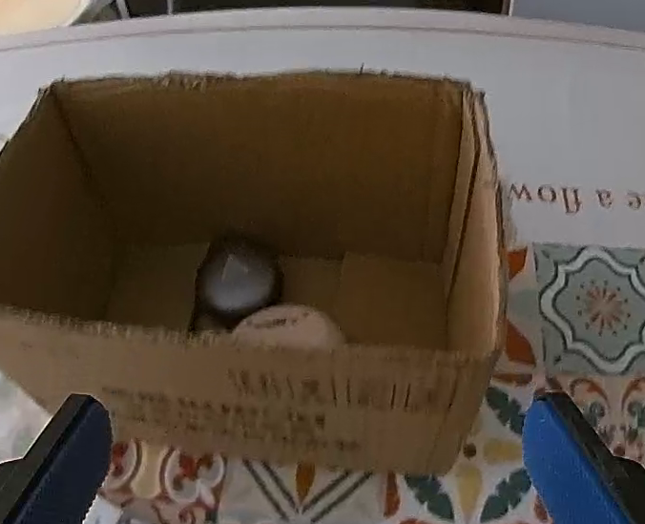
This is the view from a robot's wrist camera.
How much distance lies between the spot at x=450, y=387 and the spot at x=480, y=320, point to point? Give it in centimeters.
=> around 3.9 cm
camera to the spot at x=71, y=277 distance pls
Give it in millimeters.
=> around 333 mm
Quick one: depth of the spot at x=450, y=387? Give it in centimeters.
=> around 19.8 cm
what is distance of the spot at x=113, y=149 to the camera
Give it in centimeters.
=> around 32.7 cm
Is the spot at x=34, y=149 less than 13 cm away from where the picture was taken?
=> no
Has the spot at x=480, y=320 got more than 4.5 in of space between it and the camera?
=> yes
